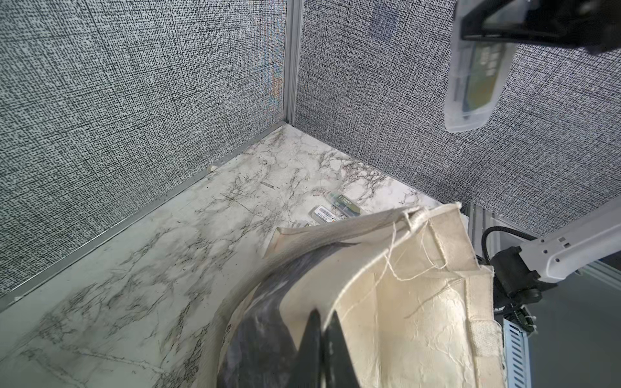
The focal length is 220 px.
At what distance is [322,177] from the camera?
66.0cm

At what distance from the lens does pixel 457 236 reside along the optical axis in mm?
223

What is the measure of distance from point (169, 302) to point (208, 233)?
0.462 ft

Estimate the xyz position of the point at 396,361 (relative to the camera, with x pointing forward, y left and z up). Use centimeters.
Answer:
(23.2, -8.7, -16.6)

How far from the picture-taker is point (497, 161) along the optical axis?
0.630m

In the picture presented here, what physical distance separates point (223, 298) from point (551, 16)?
1.676 feet

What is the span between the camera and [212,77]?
0.547m

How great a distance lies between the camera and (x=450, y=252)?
22.9 centimetres

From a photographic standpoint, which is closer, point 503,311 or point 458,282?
point 458,282

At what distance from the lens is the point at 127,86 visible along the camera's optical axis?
406mm

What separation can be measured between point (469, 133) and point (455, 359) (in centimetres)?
60.5

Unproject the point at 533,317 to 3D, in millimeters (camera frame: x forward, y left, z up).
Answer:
(471, -478, -247)

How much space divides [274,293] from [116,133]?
19.55 inches

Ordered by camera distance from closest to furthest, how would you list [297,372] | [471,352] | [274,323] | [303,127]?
[297,372], [274,323], [471,352], [303,127]

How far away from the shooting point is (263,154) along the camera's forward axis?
2.270 feet

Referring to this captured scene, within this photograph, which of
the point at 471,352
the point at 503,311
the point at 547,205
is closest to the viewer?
the point at 471,352

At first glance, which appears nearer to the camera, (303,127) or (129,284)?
(129,284)

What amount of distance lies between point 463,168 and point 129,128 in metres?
0.883

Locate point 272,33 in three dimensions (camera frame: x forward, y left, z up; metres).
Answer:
(0.651, 0.127, 0.460)

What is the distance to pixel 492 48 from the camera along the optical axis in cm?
17.2

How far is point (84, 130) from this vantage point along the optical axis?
0.378 meters

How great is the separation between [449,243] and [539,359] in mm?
445

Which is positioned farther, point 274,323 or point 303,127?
point 303,127
